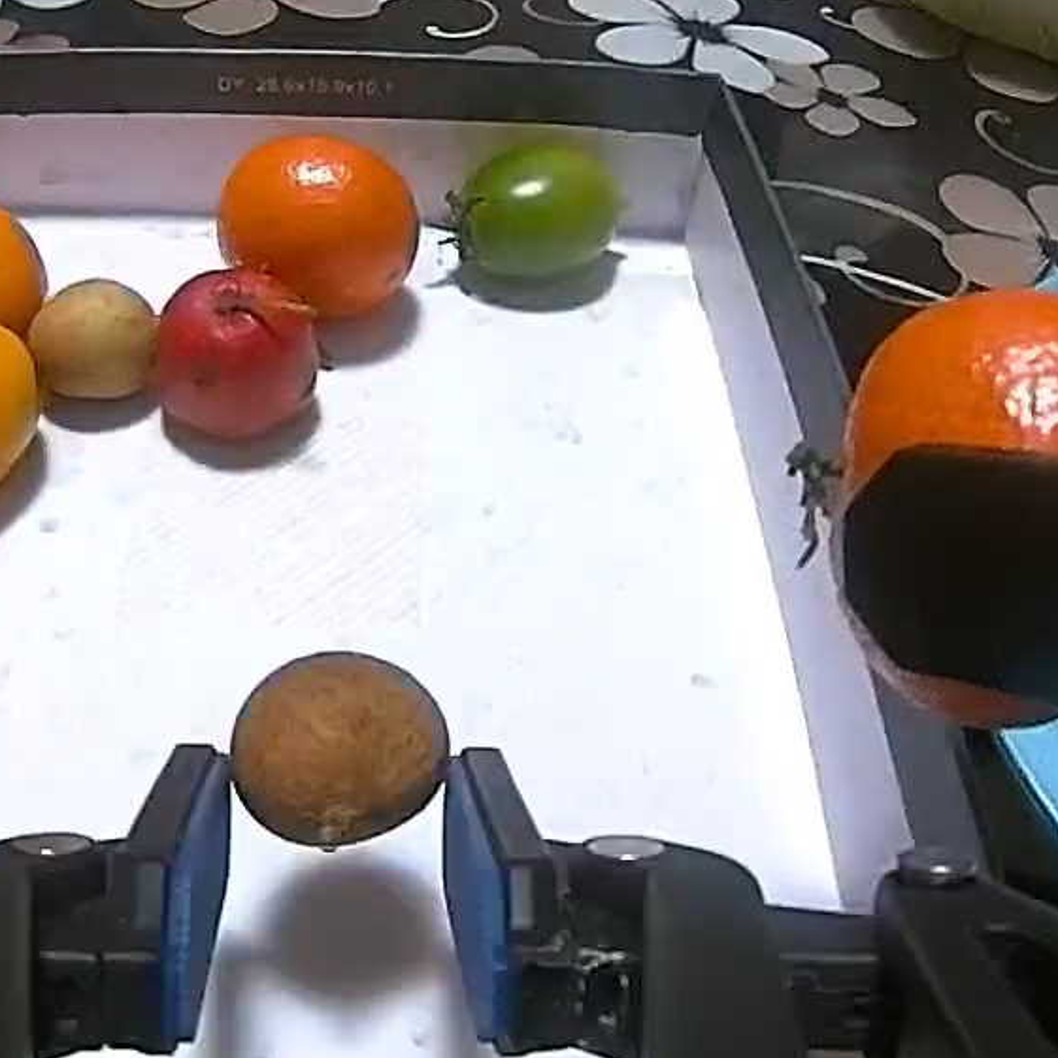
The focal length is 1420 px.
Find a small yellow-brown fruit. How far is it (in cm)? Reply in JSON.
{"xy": [93, 338], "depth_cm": 25.6}
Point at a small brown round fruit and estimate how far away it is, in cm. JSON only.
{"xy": [338, 743], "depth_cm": 14.9}
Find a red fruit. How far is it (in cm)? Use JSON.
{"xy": [234, 351], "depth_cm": 24.7}
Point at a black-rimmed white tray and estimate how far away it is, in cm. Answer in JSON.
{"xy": [759, 253], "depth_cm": 26.2}
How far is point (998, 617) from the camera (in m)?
0.10
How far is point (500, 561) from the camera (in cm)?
24.7
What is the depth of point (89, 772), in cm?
21.3
